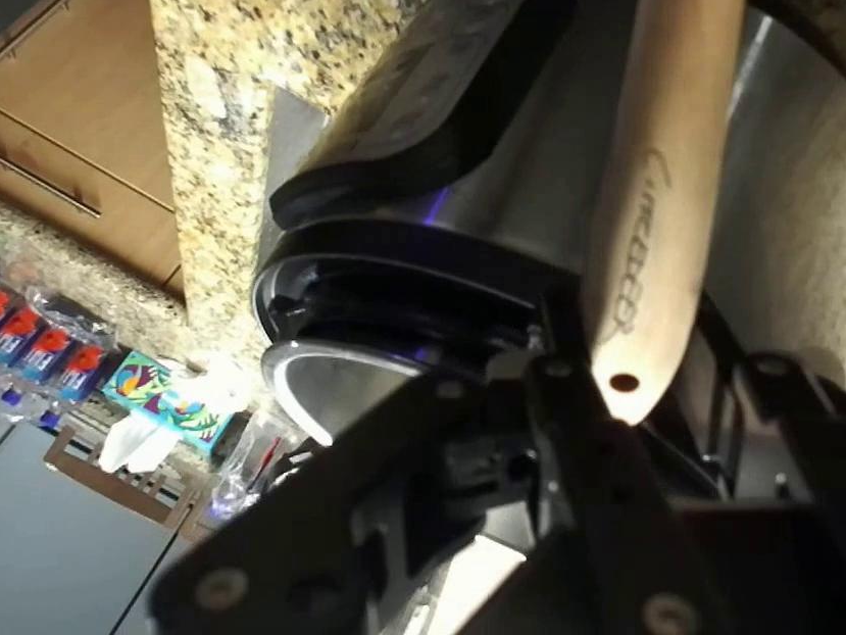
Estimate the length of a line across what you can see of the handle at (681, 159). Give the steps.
Physical size ≈ 2.2 cm
Edge pixels: (611, 148), (721, 166)
Size in the image = √((721 - 611)² + (166 - 148)²) = 111 px
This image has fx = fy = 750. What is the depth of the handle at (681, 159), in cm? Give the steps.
Distance = focal length · physical size / size in the image = 750 · 2.2 / 111 = 14.9 cm
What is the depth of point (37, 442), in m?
4.650
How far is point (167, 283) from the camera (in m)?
1.174
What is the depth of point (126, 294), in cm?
117.0
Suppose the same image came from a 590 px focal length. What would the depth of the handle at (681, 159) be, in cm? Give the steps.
Distance = focal length · physical size / size in the image = 590 · 2.2 / 111 = 11.7 cm
